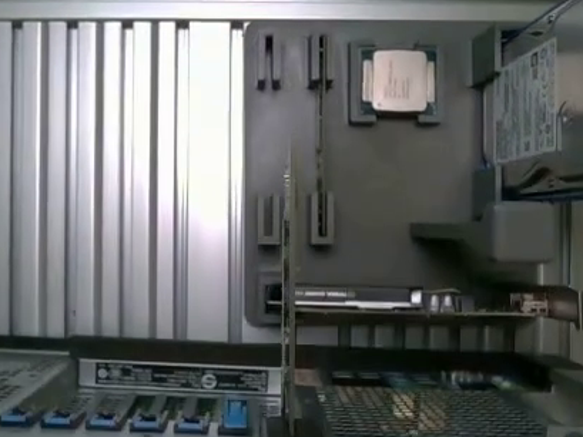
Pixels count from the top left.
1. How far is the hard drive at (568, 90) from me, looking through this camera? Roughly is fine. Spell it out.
Twelve inches
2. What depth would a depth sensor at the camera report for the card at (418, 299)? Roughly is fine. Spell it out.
Thirteen inches
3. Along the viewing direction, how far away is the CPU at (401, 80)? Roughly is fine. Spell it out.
Fifteen inches
